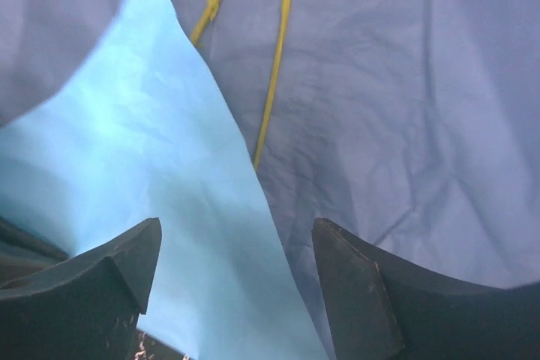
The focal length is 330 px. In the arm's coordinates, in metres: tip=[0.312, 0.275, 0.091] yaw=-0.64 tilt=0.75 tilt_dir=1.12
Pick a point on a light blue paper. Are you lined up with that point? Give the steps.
Light blue paper: pixel (124, 154)
Spot straight below the gripper: (247, 193)
Gap right in the picture ≈ -0.088 m
Gap up in the picture ≈ 0.027 m
Picture right, in the arm's axes = (cos(yaw), sin(yaw)) = (cos(-0.64), sin(-0.64)) = (0.802, -0.597)
Picture up, in the arm's axes = (-sin(yaw), cos(yaw)) = (0.597, 0.802)
Move = gap right * picture right + gap up * picture up = -0.088 * (0.802, -0.597) + 0.027 * (0.597, 0.802) = (-0.054, 0.074) m
Goal = tip + move = (0.312, 0.275) + (-0.054, 0.074) = (0.258, 0.349) m
Distance to move = sqrt((-0.054)^2 + 0.074^2) = 0.092 m
Lined up (within 0.02 m)? 0.092 >= 0.02, so no
